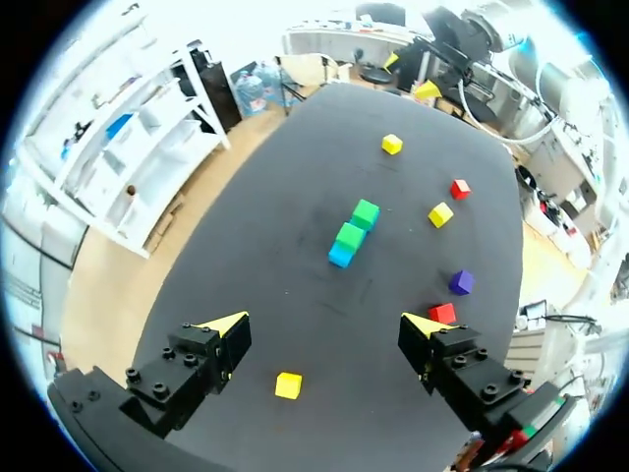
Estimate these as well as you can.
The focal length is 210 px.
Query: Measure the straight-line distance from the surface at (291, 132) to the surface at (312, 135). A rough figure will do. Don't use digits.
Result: Two inches
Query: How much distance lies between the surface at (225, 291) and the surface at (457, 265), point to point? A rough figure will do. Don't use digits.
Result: Sixteen inches
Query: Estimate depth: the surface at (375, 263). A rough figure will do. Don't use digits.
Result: Thirteen inches
